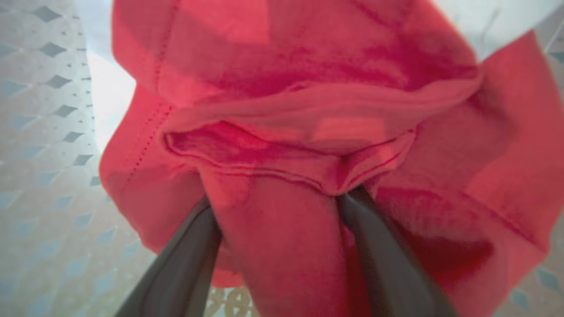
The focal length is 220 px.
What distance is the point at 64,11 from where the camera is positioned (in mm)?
70

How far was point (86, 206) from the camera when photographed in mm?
90

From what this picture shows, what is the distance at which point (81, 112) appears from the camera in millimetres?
87

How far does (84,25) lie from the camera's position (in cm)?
7.7

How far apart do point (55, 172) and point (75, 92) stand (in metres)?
0.033

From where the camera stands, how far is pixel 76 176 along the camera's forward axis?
8.8 centimetres

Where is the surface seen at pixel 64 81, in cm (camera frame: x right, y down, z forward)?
(-8.3, -2.7, 7.8)

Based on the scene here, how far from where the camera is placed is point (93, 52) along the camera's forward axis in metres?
0.084

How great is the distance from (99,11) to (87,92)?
0.033 meters

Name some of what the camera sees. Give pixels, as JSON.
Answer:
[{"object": "clothing", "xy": [309, 88]}]

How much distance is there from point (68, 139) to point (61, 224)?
0.034 m

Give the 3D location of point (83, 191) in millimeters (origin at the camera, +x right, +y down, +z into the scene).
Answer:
(-87, 17, 90)

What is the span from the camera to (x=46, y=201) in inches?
3.04

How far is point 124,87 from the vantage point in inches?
3.82
